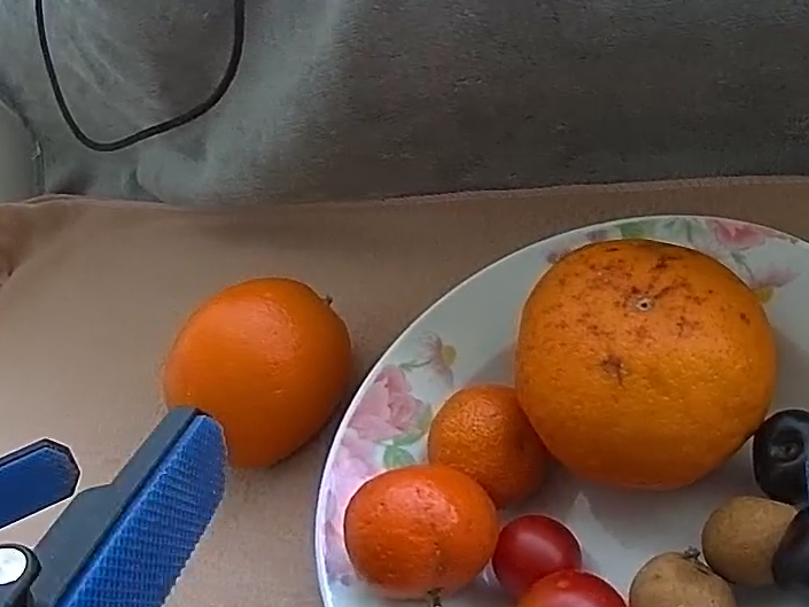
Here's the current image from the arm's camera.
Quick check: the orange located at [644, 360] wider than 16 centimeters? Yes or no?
no
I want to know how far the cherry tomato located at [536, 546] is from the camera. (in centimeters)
Depth: 17.4 centimeters.
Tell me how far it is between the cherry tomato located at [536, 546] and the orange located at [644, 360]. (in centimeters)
Roughly 6.0 centimeters.
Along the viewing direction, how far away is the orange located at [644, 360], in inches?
Its depth is about 6.5 inches.
